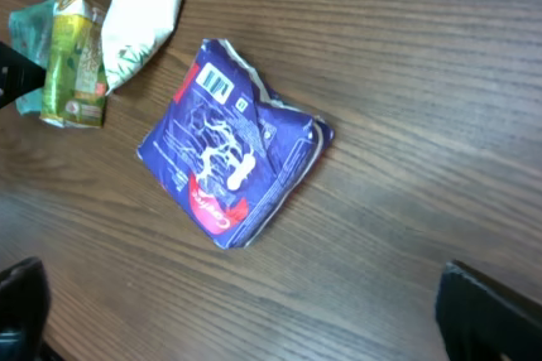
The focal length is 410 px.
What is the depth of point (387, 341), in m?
0.31
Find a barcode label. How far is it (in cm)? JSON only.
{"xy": [211, 78], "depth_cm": 32.8}
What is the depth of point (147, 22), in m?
0.40
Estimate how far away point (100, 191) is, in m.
0.45
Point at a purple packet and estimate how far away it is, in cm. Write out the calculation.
Position in the image: (231, 150)
Edges: (172, 102), (286, 196)
Span in the image = √((286 − 172)² + (196 − 102)²) = 148 px
Actual span ≈ 12.2 cm
Distance from the camera = focal length × actual span ÷ span in the image = 410 × 12.2 ÷ 148 = 33.8 cm
